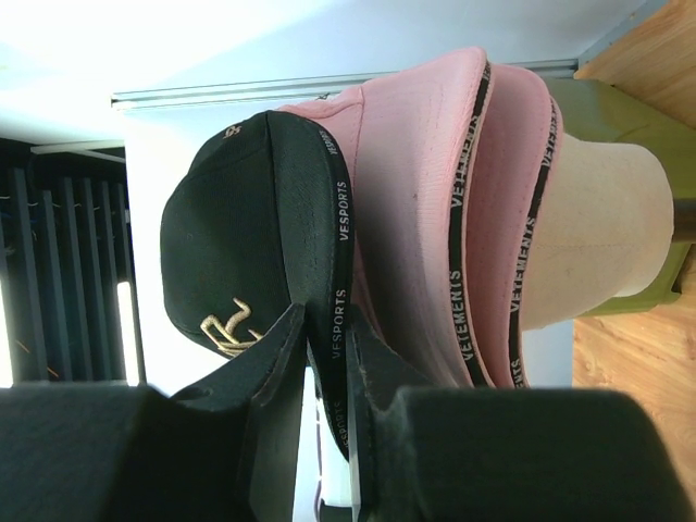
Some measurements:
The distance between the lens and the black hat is 169 millimeters.
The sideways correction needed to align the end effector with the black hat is 28 millimeters to the left.
